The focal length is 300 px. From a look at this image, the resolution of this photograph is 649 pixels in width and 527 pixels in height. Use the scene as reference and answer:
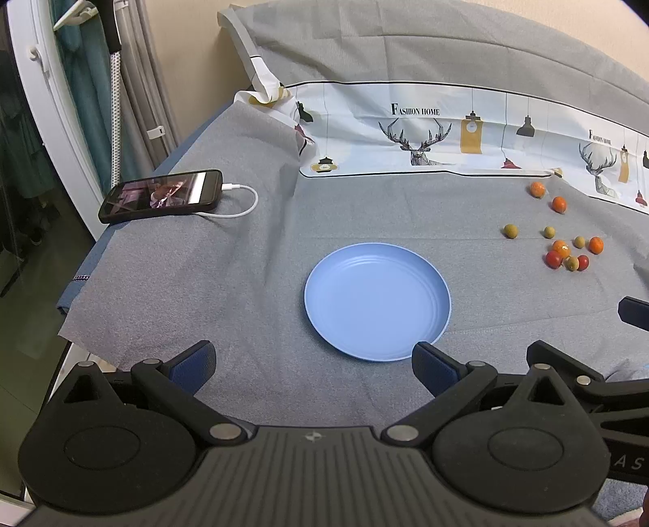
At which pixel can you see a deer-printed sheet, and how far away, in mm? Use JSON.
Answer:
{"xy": [425, 138], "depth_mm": 687}

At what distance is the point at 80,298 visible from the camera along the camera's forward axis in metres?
0.231

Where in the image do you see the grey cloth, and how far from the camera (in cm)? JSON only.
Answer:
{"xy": [251, 292], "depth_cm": 37.1}

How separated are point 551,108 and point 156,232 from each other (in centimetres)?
93.5

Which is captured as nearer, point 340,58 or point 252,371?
point 252,371

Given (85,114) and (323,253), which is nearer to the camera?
(323,253)

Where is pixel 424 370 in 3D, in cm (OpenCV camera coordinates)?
(4.9, 4.5, 12.6)

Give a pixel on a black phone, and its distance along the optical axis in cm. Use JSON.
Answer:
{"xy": [161, 196], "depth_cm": 32.9}

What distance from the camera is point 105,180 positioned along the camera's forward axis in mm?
760

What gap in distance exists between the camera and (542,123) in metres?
0.572

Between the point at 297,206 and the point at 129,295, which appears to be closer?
the point at 129,295

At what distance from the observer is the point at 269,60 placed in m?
0.600

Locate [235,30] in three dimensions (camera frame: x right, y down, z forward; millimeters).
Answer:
(-187, -555, 513)

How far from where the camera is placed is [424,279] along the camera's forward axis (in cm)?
42.6

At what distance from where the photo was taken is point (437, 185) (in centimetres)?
60.7

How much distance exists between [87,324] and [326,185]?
1.727 ft

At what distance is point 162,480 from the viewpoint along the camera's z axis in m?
0.040

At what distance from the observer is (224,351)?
28.5 centimetres

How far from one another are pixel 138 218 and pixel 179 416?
322mm

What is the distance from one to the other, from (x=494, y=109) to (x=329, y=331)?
696 millimetres
